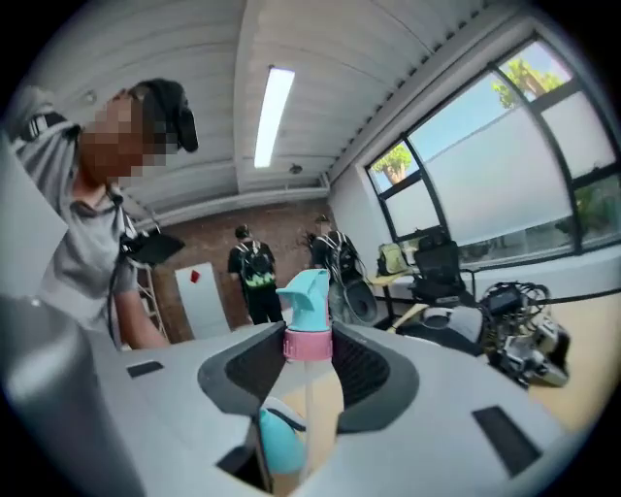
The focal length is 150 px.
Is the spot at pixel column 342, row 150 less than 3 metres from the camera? Yes.
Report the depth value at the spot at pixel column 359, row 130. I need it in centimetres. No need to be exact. About 186 centimetres.
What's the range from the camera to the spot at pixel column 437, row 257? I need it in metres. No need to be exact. About 1.31 metres.
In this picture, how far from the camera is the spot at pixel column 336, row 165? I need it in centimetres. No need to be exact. About 263 centimetres.
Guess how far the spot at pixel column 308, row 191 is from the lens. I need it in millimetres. About 2754 millimetres.
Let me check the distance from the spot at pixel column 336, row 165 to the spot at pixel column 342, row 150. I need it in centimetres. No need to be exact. About 34 centimetres.
